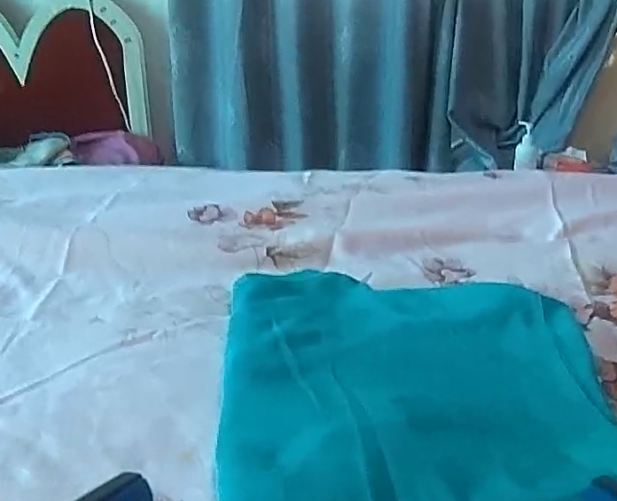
### I want to know how far the spot at 342,107 is from the spot at 585,2. (in m)
0.75 m

### Find the depth of the spot at 342,107. (in m)
1.84 m

### Which is at a greater distance from the camera, the spot at 223,363 or the spot at 63,127?
the spot at 63,127

### Using depth, how far is the spot at 63,127 from the spot at 223,363? (in m)
1.62 m

### What's the depth to the spot at 177,237? (in m)
0.65 m

